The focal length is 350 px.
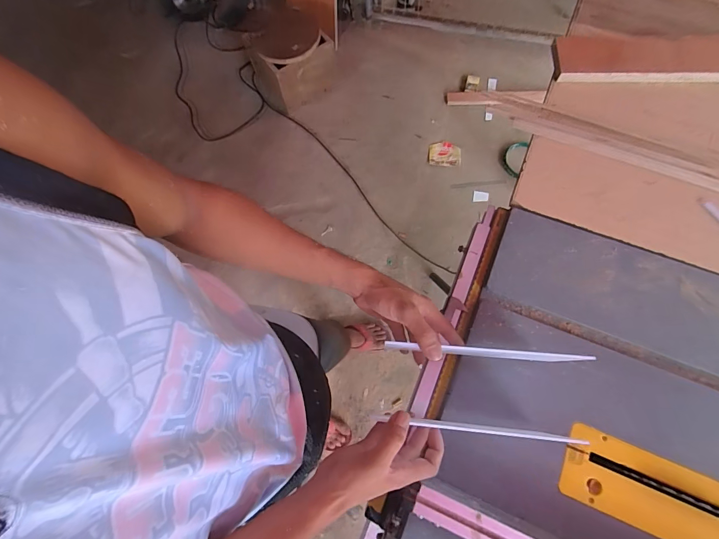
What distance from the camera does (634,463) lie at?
1.551 ft

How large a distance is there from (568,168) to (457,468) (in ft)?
1.687

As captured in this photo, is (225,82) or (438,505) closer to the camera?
(438,505)

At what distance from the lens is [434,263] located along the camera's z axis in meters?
1.446

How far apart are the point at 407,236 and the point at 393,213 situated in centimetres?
11.6

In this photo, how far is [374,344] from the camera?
136.1cm

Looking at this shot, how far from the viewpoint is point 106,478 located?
0.183 metres

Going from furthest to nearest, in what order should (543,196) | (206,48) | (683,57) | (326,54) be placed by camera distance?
(206,48) → (326,54) → (683,57) → (543,196)

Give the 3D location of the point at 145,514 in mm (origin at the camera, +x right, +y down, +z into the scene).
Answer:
(-133, 152, 220)

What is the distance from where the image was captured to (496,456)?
0.490 m

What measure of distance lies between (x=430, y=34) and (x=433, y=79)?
0.195 meters

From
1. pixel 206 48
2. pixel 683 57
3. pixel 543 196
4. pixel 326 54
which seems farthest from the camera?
pixel 206 48

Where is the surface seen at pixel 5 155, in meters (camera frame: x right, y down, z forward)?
(-0.157, -0.051, 0.158)

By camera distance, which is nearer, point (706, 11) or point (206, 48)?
point (706, 11)

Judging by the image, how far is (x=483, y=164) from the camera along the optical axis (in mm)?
1608

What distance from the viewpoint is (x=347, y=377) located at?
4.598ft

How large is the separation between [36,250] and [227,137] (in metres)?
1.651

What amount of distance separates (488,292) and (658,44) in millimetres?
614

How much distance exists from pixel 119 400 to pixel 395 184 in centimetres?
144.2

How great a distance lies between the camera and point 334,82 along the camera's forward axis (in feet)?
5.236

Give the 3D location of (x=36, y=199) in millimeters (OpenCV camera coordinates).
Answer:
(-153, -33, 168)

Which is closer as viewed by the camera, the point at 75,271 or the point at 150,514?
the point at 75,271

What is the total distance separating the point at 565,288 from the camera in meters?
0.548
